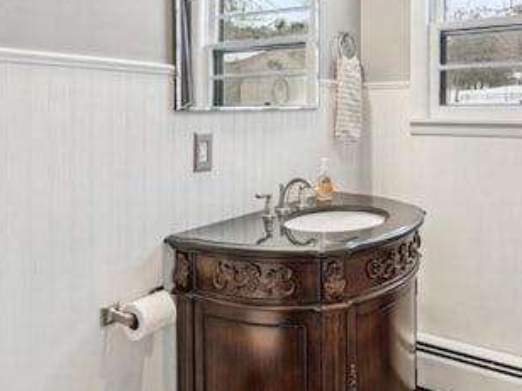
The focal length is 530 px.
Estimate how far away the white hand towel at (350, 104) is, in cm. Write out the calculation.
Opposite edges: (349, 57), (347, 142)
True size ≈ 37.5 cm
Apparent size = sqrt((349 - 347)^2 + (142 - 57)^2) = 85 px
Depth = focal length * true size / apparent size = 530 * 37.5 / 85 = 233.8 cm
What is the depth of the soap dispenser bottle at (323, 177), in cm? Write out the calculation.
Opposite edges: (324, 157), (324, 201)
True size ≈ 17.9 cm
Apparent size = 201 - 157 = 44 px
Depth = focal length * true size / apparent size = 530 * 17.9 / 44 = 215.6 cm
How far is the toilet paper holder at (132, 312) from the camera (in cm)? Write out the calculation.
Opposite edges: (100, 324), (170, 300)
True size ≈ 19.7 cm
Apparent size = sqrt((170 - 100)^2 + (324 - 300)^2) = 74 px
Depth = focal length * true size / apparent size = 530 * 19.7 / 74 = 141.1 cm
